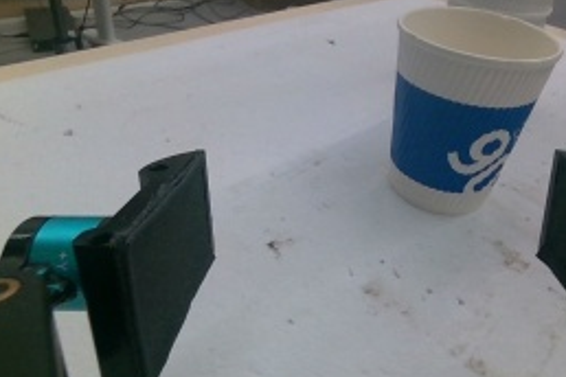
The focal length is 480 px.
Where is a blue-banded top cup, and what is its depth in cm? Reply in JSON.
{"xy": [479, 58], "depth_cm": 20.3}
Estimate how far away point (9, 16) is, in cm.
206.7
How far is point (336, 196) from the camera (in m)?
0.262
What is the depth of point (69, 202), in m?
0.235
